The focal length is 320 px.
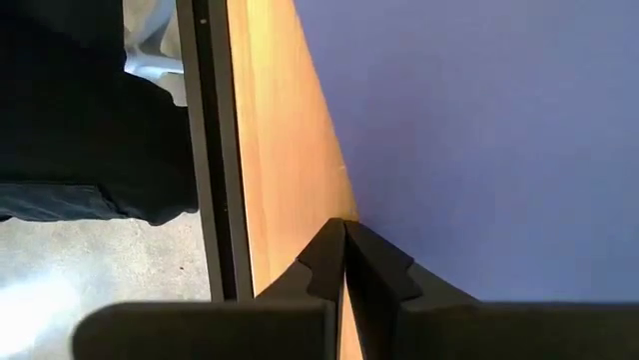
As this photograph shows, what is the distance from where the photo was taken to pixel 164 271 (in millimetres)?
961

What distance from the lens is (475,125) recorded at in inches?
3.63

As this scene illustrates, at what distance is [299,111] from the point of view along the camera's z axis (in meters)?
0.100

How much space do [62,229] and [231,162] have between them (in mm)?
1228

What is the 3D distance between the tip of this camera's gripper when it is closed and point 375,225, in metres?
0.010

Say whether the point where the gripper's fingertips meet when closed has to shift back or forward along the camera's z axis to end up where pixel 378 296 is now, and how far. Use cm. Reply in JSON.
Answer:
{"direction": "back", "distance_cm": 4.0}

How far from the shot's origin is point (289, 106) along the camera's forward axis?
10.0 cm

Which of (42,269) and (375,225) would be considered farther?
(42,269)

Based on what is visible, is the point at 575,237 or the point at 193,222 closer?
the point at 575,237

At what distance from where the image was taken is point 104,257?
3.315 ft

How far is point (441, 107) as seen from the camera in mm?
92

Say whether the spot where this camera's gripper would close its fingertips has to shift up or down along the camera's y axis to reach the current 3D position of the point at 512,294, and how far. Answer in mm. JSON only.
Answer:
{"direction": "down", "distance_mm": 19}

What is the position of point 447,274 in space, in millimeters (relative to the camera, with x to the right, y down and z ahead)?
(42, 31, 105)

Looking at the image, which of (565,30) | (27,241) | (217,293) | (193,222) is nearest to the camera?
(565,30)

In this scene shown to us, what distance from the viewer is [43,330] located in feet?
3.801

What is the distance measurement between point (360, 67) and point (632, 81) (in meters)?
0.069

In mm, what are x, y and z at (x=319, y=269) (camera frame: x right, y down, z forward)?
(0, 19, 68)

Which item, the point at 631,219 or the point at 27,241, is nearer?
the point at 631,219

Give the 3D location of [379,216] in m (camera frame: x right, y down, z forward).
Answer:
(0.020, 0.012, 0.104)

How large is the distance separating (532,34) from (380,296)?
77 mm

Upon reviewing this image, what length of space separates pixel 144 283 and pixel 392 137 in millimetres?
1104

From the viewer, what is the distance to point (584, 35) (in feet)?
0.266

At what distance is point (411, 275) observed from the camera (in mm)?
66

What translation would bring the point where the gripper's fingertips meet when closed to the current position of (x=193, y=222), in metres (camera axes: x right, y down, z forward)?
(-0.360, 0.100, 0.792)

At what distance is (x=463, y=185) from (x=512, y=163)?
0.015 metres

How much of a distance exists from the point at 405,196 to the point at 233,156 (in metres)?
0.058

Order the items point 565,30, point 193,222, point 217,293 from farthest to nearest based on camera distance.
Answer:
1. point 193,222
2. point 217,293
3. point 565,30
